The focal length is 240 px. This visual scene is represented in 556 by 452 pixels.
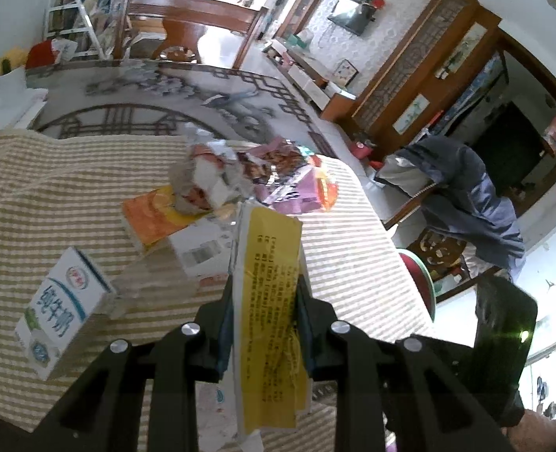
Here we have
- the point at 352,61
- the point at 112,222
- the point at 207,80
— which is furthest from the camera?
the point at 352,61

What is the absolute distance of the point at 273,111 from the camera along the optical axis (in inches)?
20.57

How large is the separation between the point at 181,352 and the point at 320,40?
3.823 m

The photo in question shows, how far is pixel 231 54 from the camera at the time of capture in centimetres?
264.5

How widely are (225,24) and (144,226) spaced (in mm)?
627

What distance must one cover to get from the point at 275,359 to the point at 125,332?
0.167 m

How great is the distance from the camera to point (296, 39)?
2.869 metres

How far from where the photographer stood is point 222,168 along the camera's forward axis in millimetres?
201

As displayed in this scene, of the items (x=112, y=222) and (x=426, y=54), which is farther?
(x=426, y=54)

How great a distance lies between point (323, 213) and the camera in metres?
0.391

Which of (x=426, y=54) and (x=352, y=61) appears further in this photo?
(x=352, y=61)

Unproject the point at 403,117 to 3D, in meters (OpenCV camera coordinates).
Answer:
(1.277, -1.082, 2.036)

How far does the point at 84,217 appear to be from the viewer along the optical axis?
208 millimetres

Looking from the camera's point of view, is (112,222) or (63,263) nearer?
(63,263)

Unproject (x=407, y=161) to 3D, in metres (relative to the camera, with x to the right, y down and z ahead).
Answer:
(0.450, -0.220, 0.735)

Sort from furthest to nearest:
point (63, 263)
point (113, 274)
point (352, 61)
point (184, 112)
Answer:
point (352, 61)
point (184, 112)
point (113, 274)
point (63, 263)

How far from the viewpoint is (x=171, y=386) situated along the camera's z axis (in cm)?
5.1

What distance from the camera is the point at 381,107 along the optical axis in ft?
7.115

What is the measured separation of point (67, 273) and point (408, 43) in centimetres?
288.7

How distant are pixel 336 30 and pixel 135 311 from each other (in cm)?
368.1

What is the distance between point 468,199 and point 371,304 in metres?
0.538

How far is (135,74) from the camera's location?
1.284ft

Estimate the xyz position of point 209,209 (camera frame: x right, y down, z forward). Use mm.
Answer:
(-65, -16, 225)
